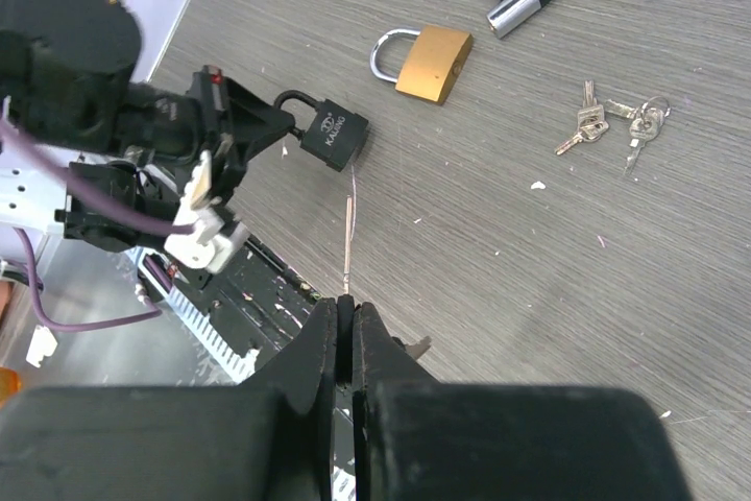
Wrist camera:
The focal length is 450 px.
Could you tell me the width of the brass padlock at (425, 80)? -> 2.6 inches.
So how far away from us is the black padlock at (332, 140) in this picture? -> 16.8 inches.
